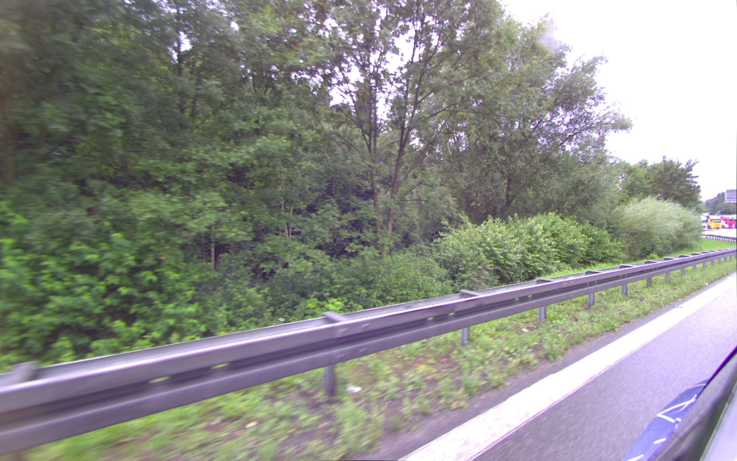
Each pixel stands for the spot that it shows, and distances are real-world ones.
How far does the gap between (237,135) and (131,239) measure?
14.1 ft

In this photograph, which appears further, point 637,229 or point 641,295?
point 637,229

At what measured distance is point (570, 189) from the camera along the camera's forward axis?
65.8 feet

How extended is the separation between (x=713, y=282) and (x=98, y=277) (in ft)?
49.4

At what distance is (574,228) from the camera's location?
1812 centimetres

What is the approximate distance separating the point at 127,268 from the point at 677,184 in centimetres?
5909

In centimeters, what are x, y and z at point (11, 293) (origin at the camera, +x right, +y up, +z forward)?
(-498, -91, 540)

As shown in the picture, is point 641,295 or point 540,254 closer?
point 641,295

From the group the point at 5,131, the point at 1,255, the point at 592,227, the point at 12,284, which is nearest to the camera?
the point at 12,284

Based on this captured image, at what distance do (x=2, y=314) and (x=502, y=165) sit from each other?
72.1 feet

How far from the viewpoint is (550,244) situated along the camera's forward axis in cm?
1596

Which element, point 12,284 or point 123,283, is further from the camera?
point 123,283

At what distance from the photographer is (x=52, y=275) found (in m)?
5.79

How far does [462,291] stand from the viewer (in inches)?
535

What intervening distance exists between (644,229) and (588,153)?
7079 mm

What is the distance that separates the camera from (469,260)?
1381 cm

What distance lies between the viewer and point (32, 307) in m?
5.60

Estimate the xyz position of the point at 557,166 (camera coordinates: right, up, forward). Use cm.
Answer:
(1095, 326, 2151)

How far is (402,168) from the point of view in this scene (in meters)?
14.0

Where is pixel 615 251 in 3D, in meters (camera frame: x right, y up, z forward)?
(13.85, -1.31, 20.98)

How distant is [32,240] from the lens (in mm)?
5611

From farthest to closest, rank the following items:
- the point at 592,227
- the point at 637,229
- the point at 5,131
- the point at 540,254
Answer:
the point at 637,229
the point at 592,227
the point at 540,254
the point at 5,131

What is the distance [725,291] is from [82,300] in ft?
44.8
